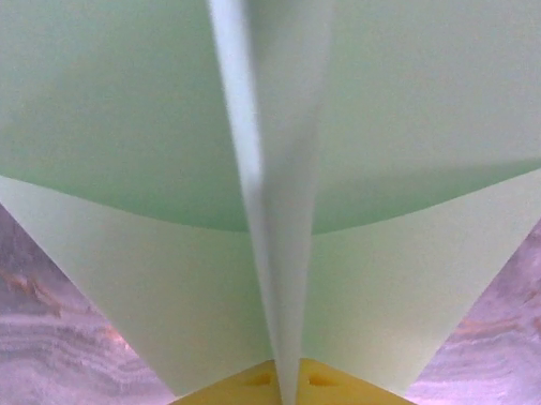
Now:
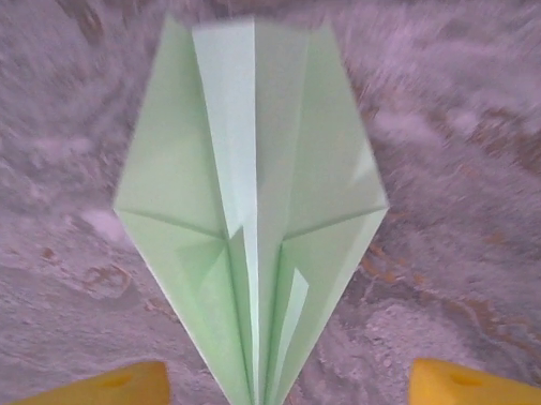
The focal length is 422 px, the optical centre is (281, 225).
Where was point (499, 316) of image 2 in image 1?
out of view
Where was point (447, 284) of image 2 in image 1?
out of view
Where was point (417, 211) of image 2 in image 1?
out of view
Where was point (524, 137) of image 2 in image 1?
out of view
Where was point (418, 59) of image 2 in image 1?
out of view
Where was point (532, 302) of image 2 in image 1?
out of view
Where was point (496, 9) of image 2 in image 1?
out of view
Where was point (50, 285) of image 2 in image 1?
out of view
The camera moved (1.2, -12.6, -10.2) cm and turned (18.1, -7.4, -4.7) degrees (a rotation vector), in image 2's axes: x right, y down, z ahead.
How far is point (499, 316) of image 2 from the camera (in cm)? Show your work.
Match in image 1: out of view, so can't triangulate
Depth by eye: about 22.4 cm
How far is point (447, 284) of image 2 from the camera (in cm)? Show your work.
Match in image 1: out of view, so can't triangulate
Depth by eye: about 22.2 cm
